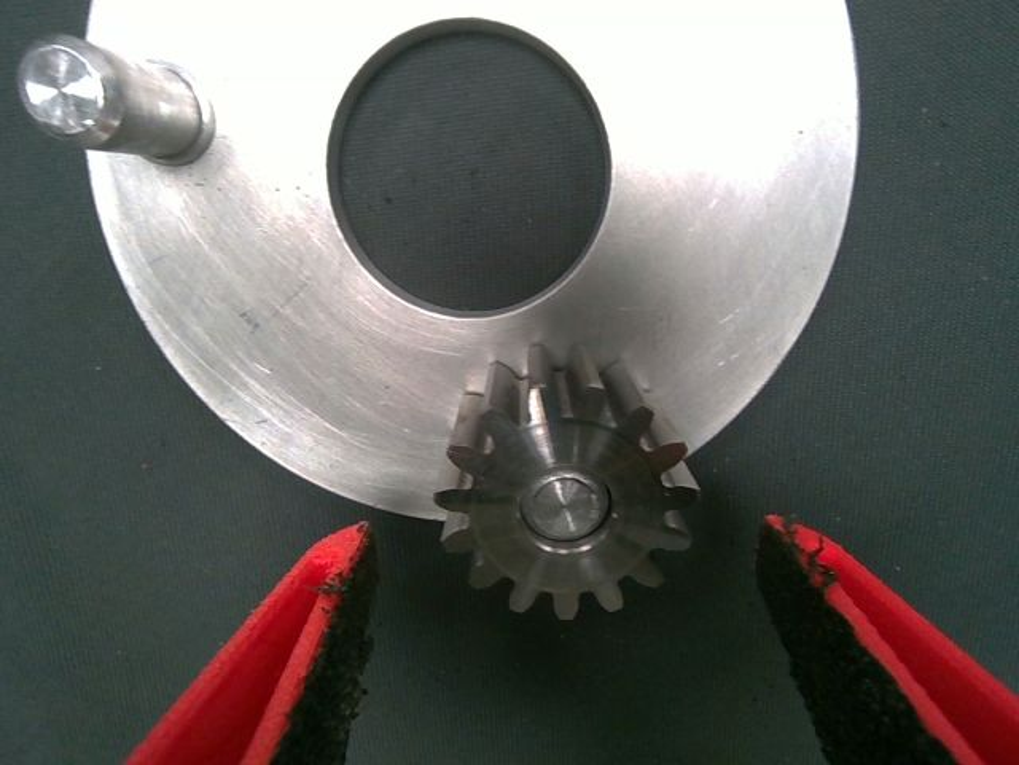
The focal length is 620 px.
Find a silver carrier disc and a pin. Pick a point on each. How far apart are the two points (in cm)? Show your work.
Silver carrier disc: at (733, 241), depth ≈ 11.1 cm
Pin: at (566, 506), depth ≈ 9.8 cm
Difference in the image plane ≈ 5.5 cm
Depth difference = 11.1 - 9.8 = 1.3 cm
Total distance = sqrt(difference in the image plane^2 + depth difference^2) = sqrt(5.5^2 + 1.3^2) = 5.7 cm
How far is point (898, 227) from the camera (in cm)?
11.4
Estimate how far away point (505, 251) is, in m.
0.116
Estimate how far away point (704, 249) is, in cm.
11.2
